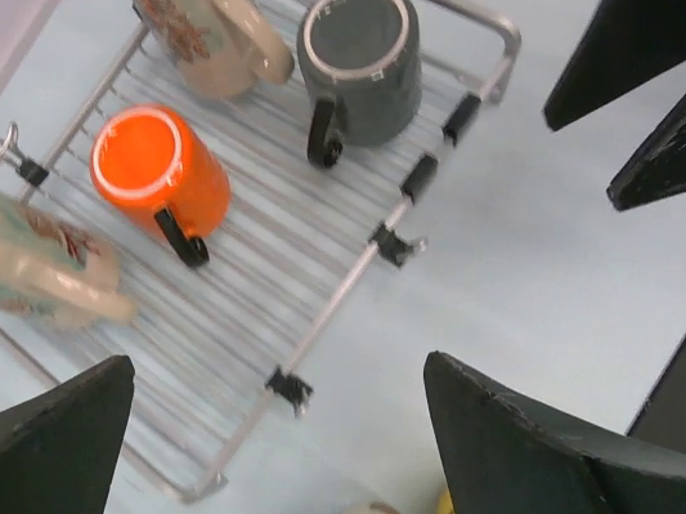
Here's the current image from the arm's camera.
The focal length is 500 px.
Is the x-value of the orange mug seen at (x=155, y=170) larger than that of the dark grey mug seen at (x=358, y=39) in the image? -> no
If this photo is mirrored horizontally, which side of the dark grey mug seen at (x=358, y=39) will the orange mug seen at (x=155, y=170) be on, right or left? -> right
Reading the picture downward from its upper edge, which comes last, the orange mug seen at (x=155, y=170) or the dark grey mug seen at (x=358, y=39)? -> the orange mug
